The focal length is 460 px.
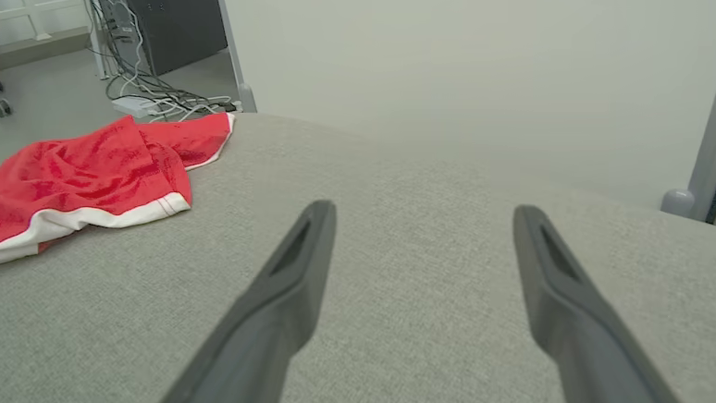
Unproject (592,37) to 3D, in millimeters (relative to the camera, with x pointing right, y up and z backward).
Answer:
(313, 222, -564)

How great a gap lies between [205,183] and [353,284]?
0.726 feet

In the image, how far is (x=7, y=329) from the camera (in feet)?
1.06

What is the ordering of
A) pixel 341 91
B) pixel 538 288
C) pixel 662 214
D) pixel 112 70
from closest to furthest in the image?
pixel 538 288
pixel 662 214
pixel 341 91
pixel 112 70

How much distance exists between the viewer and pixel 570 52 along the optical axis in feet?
1.95

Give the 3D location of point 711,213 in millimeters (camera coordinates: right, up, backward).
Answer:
(495, -17, -568)

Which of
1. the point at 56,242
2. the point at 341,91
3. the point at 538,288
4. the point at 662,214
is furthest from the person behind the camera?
the point at 341,91

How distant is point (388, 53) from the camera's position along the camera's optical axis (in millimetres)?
824

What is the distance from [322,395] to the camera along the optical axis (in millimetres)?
239

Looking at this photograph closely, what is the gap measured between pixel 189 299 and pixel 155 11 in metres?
2.03

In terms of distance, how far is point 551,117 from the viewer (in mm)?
656

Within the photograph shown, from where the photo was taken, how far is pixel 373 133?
949 millimetres

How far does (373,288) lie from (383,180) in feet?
0.50

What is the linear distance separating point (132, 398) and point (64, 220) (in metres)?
0.20

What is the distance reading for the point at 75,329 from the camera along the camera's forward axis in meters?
0.31

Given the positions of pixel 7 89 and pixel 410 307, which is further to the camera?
pixel 7 89

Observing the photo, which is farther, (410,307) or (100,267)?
(100,267)

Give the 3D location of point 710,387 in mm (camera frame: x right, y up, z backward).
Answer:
(177, -95, -203)

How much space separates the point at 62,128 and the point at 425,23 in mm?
1491

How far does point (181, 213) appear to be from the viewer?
41.3 cm

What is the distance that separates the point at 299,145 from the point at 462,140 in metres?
0.37

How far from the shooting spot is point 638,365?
6.3 centimetres

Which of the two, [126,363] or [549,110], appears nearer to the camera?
[126,363]
